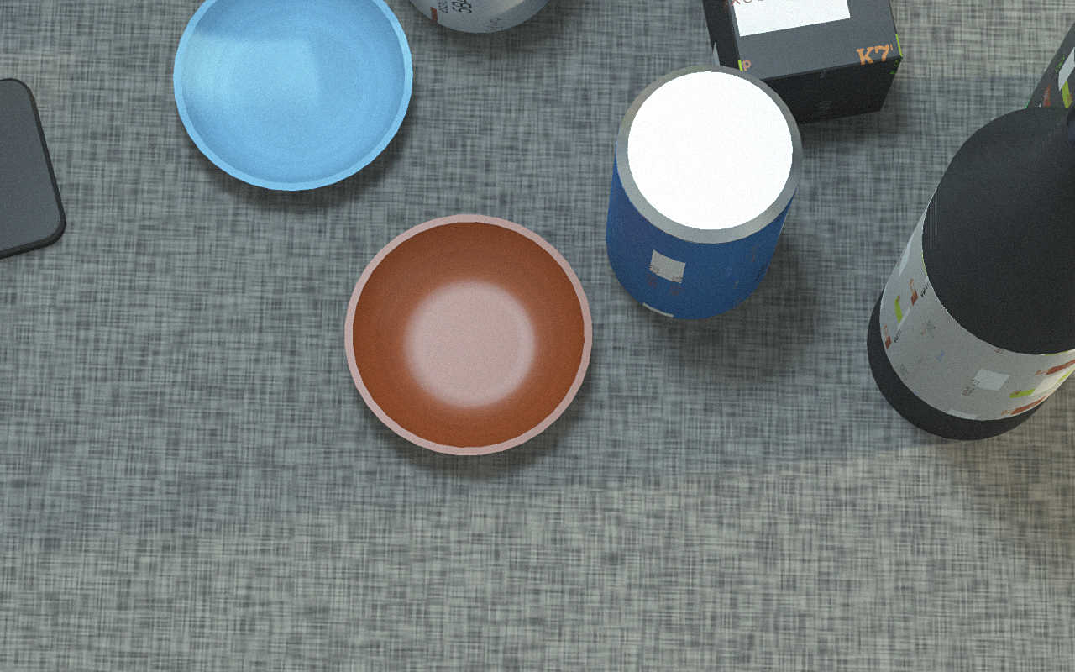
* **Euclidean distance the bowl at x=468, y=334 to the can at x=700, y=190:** 14.7 cm
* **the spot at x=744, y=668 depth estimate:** 105.4 cm
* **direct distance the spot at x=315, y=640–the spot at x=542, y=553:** 9.3 cm
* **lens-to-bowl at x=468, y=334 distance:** 107.9 cm
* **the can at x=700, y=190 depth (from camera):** 97.1 cm
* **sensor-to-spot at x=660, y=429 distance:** 107.5 cm
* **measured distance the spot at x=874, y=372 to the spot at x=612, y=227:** 12.1 cm
